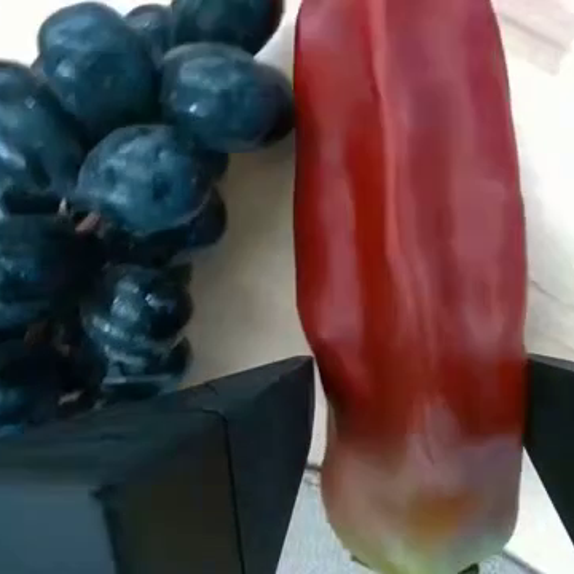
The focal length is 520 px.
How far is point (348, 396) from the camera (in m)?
0.098
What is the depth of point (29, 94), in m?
0.097
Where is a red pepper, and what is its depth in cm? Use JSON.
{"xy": [412, 271], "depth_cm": 8.8}
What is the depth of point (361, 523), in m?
0.101
